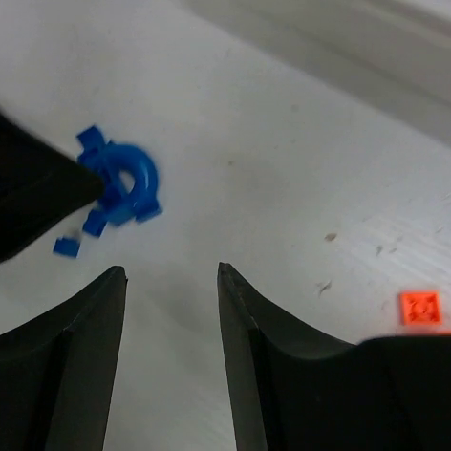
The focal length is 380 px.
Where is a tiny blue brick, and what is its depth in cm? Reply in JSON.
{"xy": [66, 246], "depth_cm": 22.9}
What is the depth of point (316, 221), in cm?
20.5
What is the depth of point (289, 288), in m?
0.20
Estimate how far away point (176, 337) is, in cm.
21.4
